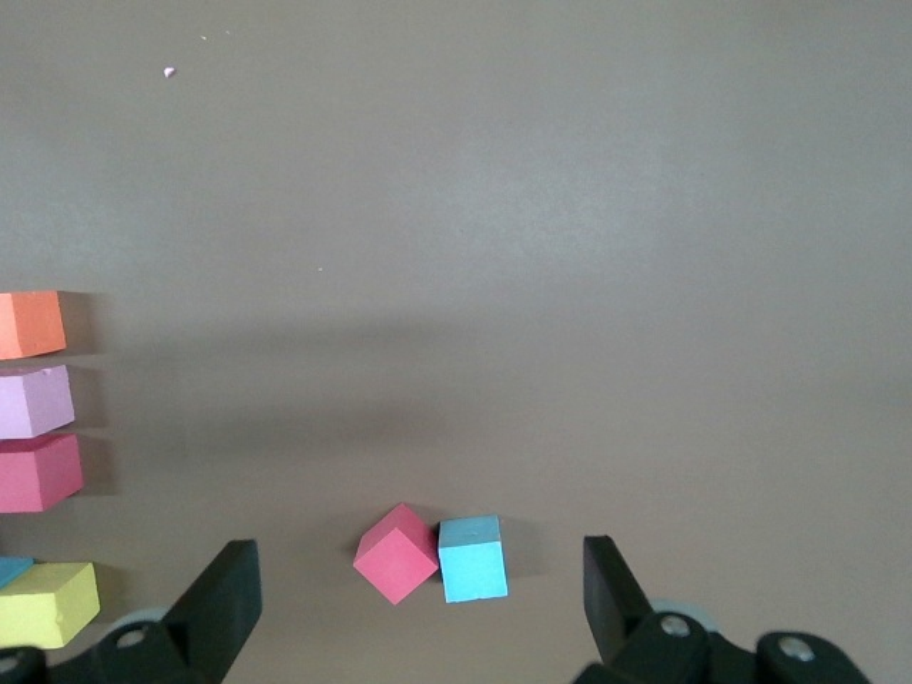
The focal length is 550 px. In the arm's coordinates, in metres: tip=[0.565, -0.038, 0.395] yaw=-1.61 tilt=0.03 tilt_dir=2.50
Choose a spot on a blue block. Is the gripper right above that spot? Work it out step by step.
Blue block: at (470, 547)
Spot straight below the gripper: (450, 349)
Error right in the image ~ 0.018 m
Error up in the image ~ -0.187 m
Image right, in the arm's axes = (cos(yaw), sin(yaw)) = (cos(-1.61), sin(-1.61)) = (-0.039, -0.999)
Image up, in the arm's axes = (-sin(yaw), cos(yaw)) = (0.999, -0.039)
Move = error right * image right + error up * image up = 0.018 * (-0.039, -0.999) + (-0.187) * (0.999, -0.039) = (-0.188, -0.011) m
New position = tip + move = (0.565, -0.038) + (-0.188, -0.011) = (0.377, -0.049) m
Distance to move = sqrt((-0.188)**2 + (-0.011)**2) = 0.188 m
Lined up (within 0.02 m)? 0.188 >= 0.02, so no
